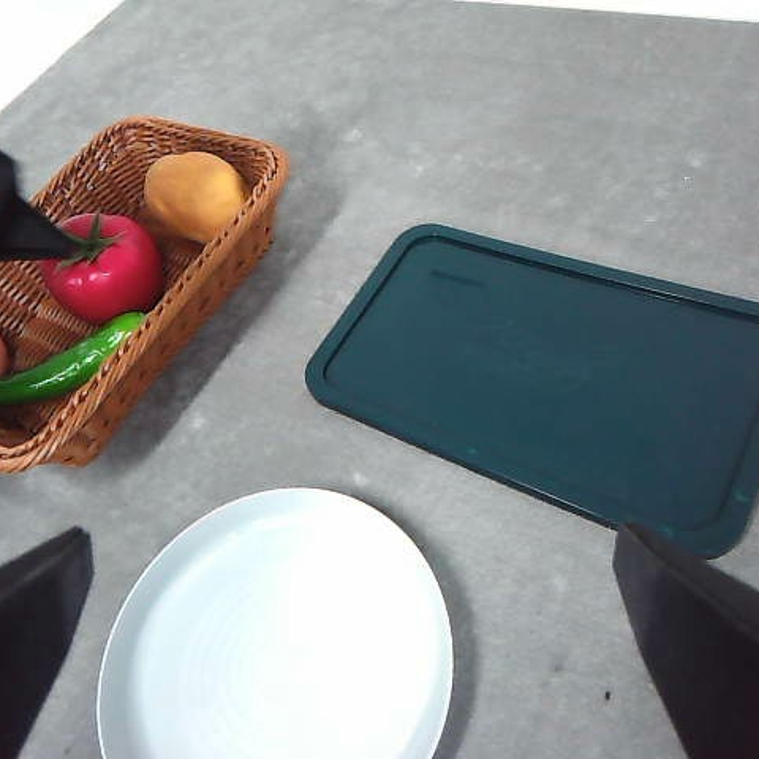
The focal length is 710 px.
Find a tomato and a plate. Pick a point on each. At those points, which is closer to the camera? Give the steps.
Tomato: at (109, 277), depth: about 48.1 cm
Plate: at (282, 633), depth: about 37.7 cm
Compare the depths: 37.7 < 48.1
Closer to the camera: plate
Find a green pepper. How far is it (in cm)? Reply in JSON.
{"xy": [71, 367], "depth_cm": 48.0}
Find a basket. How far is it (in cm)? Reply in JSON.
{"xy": [3, 299], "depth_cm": 54.8}
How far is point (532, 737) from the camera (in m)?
0.327
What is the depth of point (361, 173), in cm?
57.9
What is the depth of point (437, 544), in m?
0.389
